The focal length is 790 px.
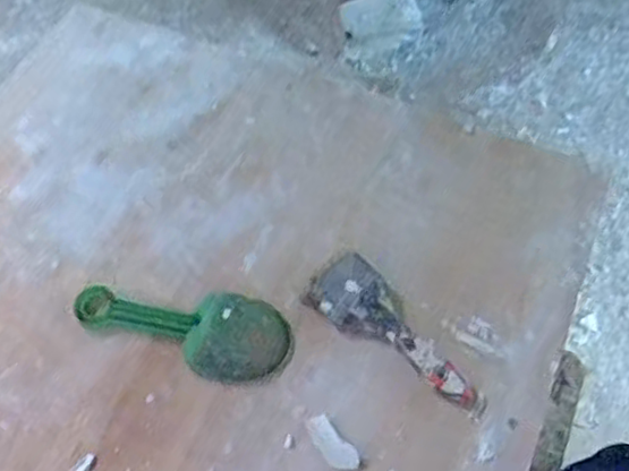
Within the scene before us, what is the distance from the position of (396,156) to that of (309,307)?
19.7 centimetres

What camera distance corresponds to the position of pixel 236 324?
0.646 metres

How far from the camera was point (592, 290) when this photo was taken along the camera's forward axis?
5.257 feet

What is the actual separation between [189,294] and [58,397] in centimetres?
13.7

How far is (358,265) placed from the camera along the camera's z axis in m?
0.695

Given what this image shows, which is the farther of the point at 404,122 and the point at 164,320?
the point at 404,122

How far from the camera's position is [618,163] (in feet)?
5.793

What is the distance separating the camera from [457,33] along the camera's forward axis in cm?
202.6

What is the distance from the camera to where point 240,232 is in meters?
0.725

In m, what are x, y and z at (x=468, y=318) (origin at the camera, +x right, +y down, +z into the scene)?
(0.131, 0.071, 0.675)

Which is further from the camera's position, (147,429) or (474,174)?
(474,174)

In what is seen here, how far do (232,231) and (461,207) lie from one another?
0.696 ft

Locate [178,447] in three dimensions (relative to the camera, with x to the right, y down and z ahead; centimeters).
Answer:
(-10.6, 16.6, 61.6)

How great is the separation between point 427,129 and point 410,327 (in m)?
0.240

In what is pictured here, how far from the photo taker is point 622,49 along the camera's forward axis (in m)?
1.956

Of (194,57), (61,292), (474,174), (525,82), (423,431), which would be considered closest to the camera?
(423,431)

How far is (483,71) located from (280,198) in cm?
134.0

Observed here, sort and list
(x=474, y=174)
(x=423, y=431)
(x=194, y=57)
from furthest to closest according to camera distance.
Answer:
(x=194, y=57) > (x=474, y=174) > (x=423, y=431)

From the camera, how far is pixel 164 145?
30.85 inches

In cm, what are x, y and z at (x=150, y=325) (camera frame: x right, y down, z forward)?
(-13.9, 7.6, 66.6)

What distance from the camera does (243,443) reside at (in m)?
0.615

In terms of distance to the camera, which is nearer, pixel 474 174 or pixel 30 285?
pixel 30 285

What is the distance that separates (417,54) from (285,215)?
139.8 cm
